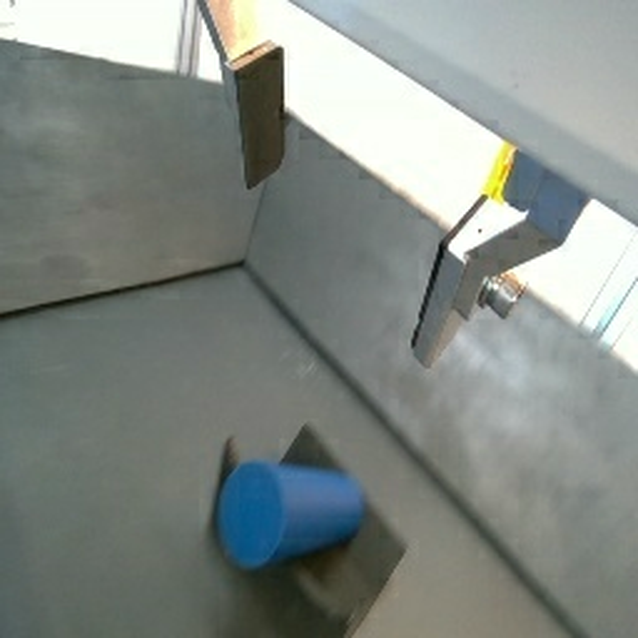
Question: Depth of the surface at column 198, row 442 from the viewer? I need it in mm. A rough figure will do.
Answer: 362 mm.

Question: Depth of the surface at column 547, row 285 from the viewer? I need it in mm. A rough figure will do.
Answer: 533 mm.

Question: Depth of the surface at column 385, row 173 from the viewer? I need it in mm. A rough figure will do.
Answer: 643 mm.

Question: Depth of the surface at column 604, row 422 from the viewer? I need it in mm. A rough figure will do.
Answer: 399 mm.

